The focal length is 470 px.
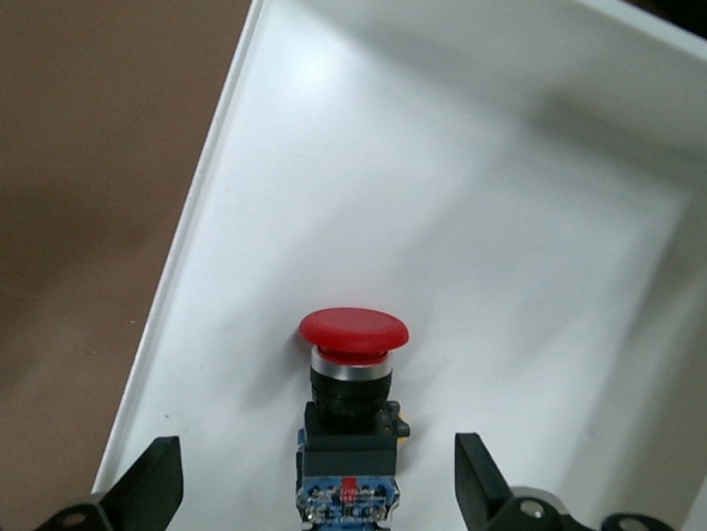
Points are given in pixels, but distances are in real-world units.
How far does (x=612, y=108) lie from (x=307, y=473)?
16.9 centimetres

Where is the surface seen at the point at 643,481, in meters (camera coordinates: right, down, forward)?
(0.119, 0.088, 0.188)

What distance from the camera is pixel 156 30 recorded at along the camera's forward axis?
29.5 cm

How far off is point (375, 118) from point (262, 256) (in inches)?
2.62

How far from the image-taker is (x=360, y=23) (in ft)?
0.55

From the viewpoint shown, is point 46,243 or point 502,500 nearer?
point 502,500

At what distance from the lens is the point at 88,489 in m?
0.33

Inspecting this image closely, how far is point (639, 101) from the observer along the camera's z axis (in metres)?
0.16

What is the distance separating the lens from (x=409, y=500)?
195mm

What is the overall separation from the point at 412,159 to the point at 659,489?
0.16m

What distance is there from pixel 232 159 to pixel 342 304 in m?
0.07

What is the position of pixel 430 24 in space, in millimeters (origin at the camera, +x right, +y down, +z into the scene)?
(26, -82, 160)

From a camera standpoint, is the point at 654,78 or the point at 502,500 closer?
the point at 502,500

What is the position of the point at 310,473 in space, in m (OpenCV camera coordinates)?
(-0.015, 0.070, 0.155)

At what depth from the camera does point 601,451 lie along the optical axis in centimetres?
19.8

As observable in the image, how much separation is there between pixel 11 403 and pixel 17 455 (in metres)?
0.04

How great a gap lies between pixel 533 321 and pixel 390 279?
6.2cm

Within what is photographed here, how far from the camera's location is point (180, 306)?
0.572ft

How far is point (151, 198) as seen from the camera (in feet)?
1.01

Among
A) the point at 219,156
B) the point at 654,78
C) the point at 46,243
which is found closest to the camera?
the point at 654,78

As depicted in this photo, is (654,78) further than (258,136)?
No

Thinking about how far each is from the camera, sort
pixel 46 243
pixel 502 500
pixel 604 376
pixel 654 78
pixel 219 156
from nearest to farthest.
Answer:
pixel 502 500
pixel 654 78
pixel 219 156
pixel 604 376
pixel 46 243

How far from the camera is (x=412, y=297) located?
18.3cm
